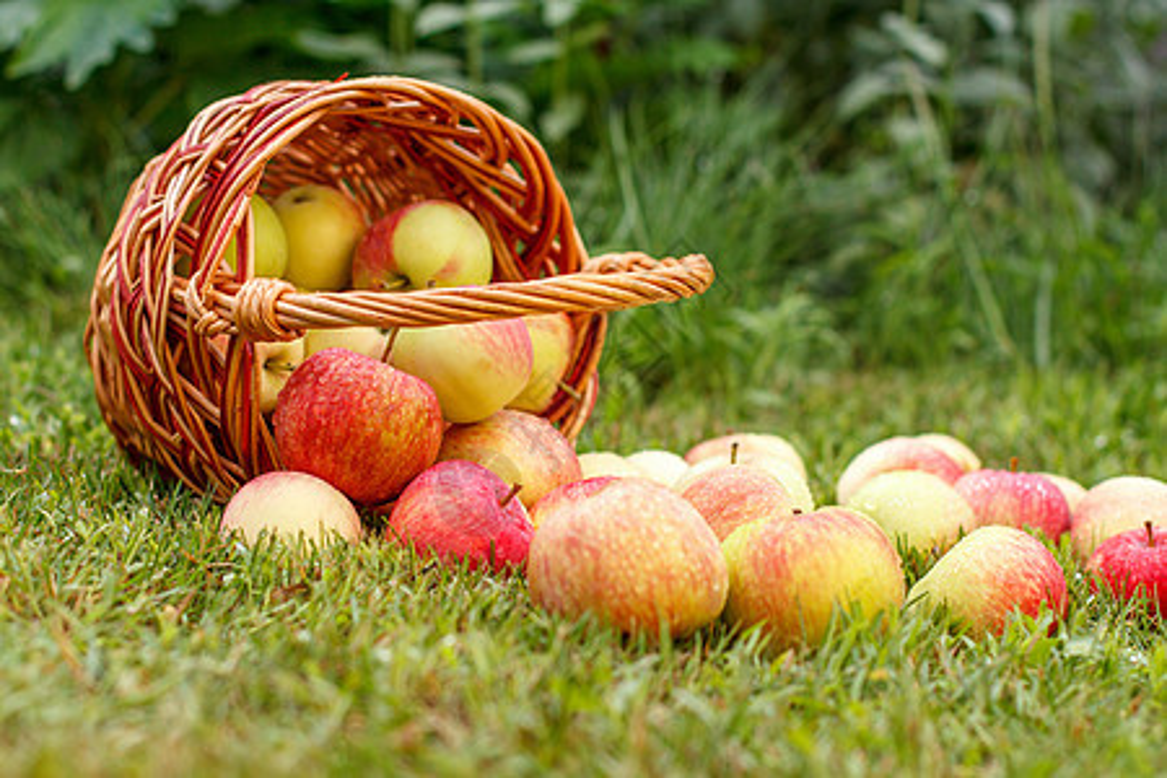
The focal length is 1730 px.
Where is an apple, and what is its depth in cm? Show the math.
Position in the image: (626, 558)
Edge pixels: (535, 532), (727, 584)
Span in the image = √((727 − 535)² + (584 − 532)²) = 199 px
Physical span ≈ 7.3 cm
Distance = focal length × physical span ÷ span in the image = 1730 × 7.3 ÷ 199 = 63.5 cm
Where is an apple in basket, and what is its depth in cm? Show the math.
Position in the image: (356, 424)
Edge pixels: (278, 398), (436, 452)
Span in the image = √((436 − 278)² + (452 − 398)²) = 167 px
Physical span ≈ 7.1 cm
Distance = focal length × physical span ÷ span in the image = 1730 × 7.1 ÷ 167 = 73.6 cm
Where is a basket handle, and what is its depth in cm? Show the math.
Position in the image: (439, 304)
Edge pixels: (190, 315), (709, 283)
Span in the image = √((709 − 190)² + (315 − 283)²) = 520 px
Physical span ≈ 20.6 cm
Distance = focal length × physical span ÷ span in the image = 1730 × 20.6 ÷ 520 = 68.5 cm
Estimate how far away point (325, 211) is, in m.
0.844
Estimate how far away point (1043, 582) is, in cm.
69.7
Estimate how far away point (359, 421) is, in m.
0.729
